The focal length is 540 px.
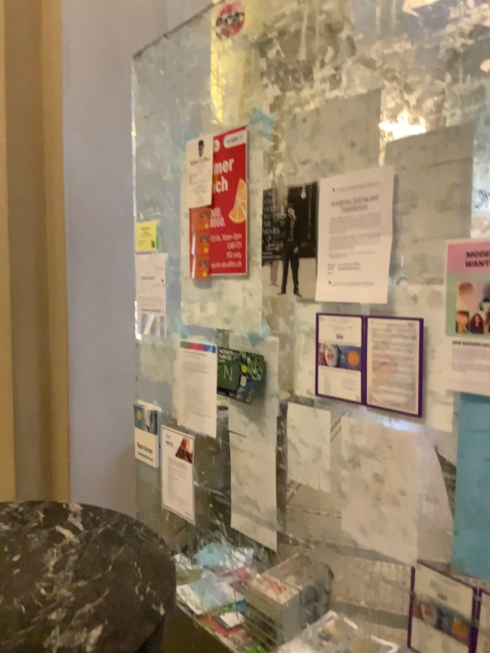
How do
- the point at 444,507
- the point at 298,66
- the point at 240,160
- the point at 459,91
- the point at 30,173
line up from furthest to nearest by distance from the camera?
1. the point at 30,173
2. the point at 240,160
3. the point at 298,66
4. the point at 444,507
5. the point at 459,91

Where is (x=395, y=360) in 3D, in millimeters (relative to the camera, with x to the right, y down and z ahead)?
(329, 88, 1179)

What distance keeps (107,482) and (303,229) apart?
183cm

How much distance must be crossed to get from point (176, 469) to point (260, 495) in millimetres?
423

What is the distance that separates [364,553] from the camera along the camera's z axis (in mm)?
1296

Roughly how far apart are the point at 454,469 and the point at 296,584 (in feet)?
2.82

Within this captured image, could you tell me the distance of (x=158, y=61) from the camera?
191 centimetres

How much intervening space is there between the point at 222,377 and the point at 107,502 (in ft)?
4.55

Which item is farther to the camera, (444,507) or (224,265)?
(224,265)

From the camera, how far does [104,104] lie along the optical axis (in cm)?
253

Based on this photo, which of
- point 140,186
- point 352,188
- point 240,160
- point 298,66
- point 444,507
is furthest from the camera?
point 140,186

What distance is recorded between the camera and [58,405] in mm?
2547

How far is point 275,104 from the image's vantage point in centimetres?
145

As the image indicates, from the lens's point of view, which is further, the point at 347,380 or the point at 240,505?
the point at 240,505

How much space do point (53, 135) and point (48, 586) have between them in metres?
2.11

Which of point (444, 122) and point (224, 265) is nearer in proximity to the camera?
point (444, 122)

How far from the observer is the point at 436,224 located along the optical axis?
1.12 m

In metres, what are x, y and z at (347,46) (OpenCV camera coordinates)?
(0.23, -0.62, 1.24)

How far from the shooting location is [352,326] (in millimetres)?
1260

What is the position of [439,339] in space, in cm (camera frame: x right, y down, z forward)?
(40, 4, 111)

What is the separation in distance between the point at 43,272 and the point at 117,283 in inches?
13.3

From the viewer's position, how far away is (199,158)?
67.9 inches

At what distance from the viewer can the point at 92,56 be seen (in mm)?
2480
